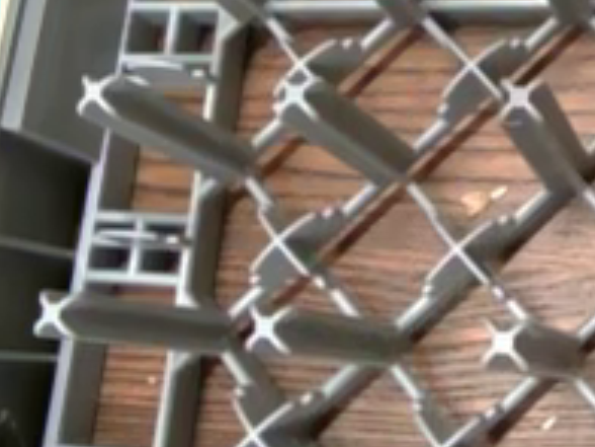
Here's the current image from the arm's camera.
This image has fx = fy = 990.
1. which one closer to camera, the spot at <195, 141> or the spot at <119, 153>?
The spot at <195, 141>
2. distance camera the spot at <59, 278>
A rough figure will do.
0.33 meters
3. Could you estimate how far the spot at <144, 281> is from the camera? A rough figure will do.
0.33 meters
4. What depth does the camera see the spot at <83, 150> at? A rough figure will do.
0.33 meters
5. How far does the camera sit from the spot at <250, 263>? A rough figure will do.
0.33 meters
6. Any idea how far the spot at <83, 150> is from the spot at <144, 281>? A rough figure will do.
0.05 meters
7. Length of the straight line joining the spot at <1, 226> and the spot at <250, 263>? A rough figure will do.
0.07 meters
